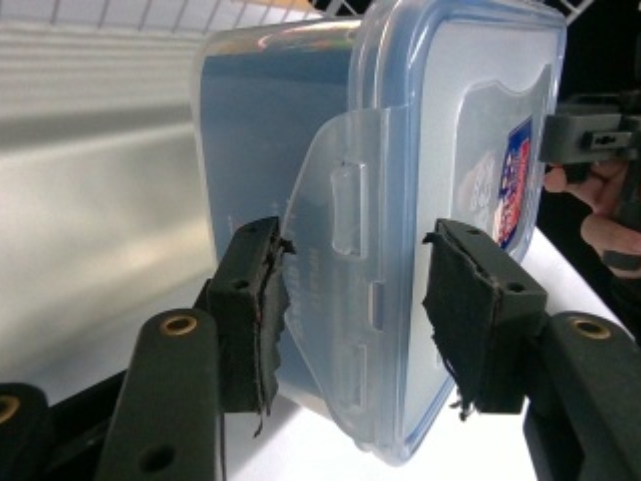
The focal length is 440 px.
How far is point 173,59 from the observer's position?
263mm

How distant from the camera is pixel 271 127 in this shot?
11.3cm

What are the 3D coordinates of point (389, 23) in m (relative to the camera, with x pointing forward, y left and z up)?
(0.086, -0.014, 0.043)

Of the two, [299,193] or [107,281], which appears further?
[107,281]

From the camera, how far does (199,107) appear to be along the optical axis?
0.440 ft

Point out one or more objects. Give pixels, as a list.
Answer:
- container (451, 151)

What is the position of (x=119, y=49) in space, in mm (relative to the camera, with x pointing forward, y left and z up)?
(240, 112, 107)

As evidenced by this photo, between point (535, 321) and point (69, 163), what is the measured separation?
183mm

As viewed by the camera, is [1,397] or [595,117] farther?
[595,117]

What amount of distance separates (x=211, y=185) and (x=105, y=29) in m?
0.165

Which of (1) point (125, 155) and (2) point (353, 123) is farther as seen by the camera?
(1) point (125, 155)

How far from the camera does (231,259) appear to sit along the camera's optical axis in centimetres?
8.7

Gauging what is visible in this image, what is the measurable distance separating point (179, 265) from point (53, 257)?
0.047 metres

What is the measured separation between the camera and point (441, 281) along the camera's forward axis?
0.097 meters

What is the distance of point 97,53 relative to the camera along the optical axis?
0.748 ft

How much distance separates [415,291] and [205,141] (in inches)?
3.21

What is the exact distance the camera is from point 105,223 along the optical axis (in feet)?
0.571

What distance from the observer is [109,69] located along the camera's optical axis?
0.226 meters
